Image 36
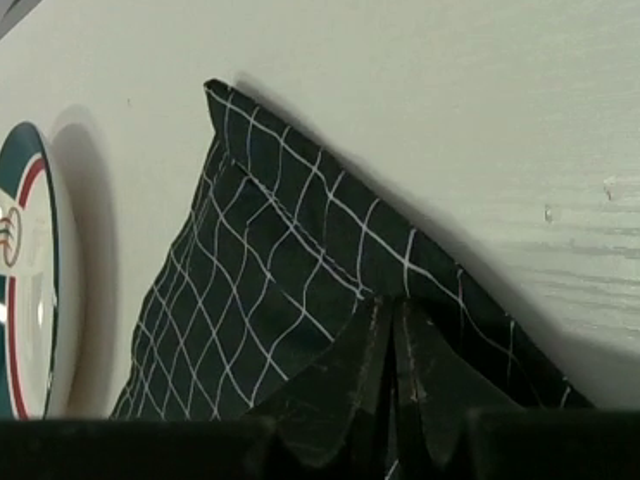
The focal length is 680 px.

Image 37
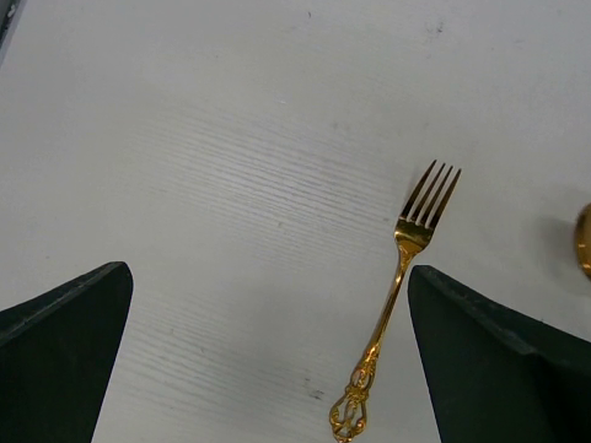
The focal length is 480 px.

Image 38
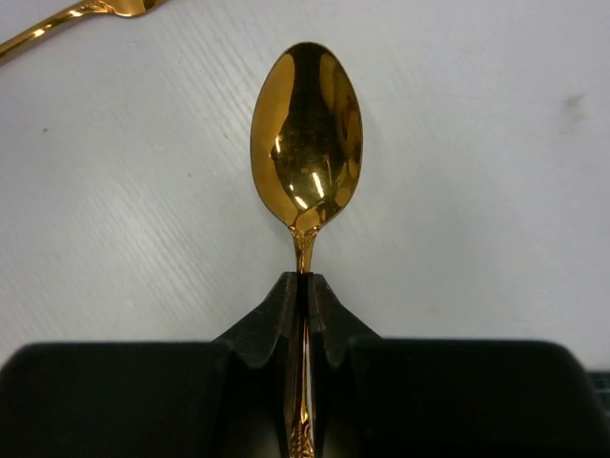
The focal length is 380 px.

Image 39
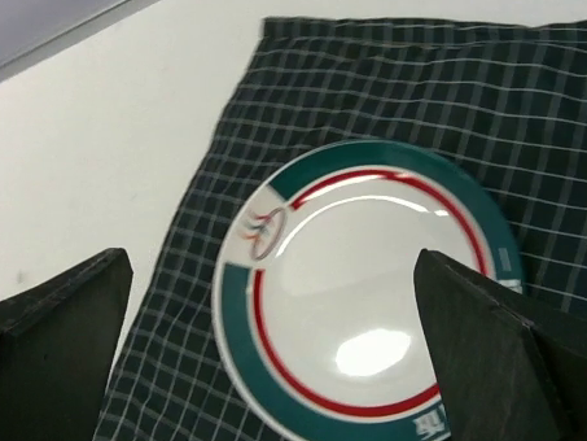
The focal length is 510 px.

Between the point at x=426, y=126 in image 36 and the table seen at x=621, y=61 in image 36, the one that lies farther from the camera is the point at x=426, y=126 in image 36.
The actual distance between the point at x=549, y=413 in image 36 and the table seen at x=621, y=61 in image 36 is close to 97 millimetres.
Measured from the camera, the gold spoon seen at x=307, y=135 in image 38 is 131 millimetres away.
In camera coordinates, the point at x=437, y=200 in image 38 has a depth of 200 millimetres.
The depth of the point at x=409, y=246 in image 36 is 149 millimetres.
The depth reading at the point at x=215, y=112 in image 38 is 185 millimetres.
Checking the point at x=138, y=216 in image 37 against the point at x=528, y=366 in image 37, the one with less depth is the point at x=528, y=366 in image 37.
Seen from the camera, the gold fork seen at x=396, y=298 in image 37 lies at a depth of 337 millimetres.
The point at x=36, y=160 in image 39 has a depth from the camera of 513 millimetres.
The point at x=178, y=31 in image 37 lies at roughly 341 millimetres from the camera.
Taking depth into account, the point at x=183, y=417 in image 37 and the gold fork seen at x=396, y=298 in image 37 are 167 millimetres apart.
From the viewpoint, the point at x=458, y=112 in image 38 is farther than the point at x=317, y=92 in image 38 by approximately 68 millimetres.
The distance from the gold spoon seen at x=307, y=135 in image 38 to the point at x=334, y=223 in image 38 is 73 millimetres.
